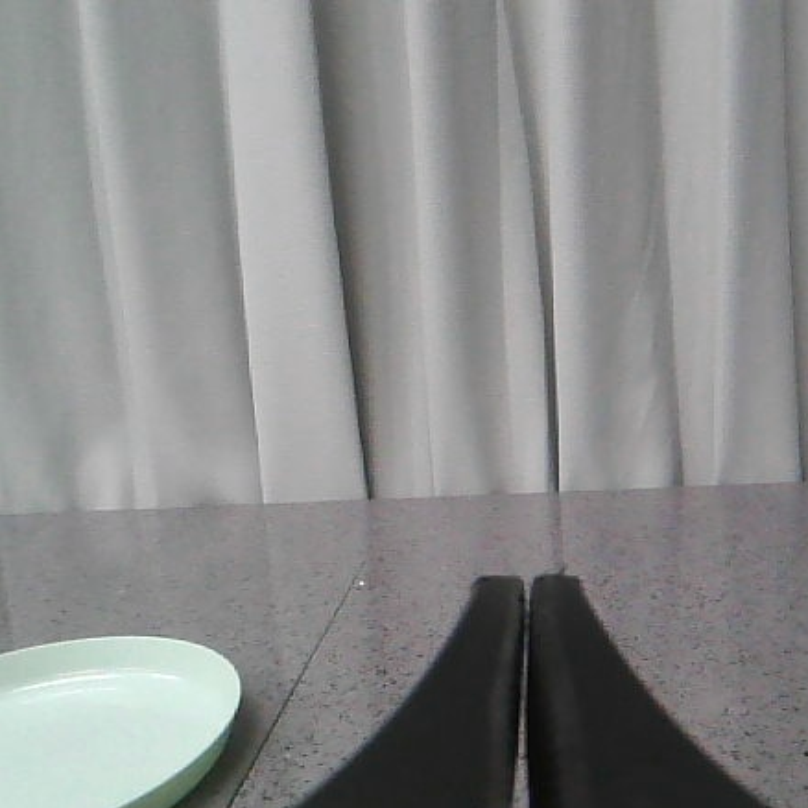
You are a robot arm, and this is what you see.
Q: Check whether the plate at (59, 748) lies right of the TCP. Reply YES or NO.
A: NO
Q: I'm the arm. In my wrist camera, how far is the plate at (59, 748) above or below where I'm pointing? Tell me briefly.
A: Offset is 22.9cm down.
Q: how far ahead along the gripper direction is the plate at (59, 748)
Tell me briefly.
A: About 24.4cm.
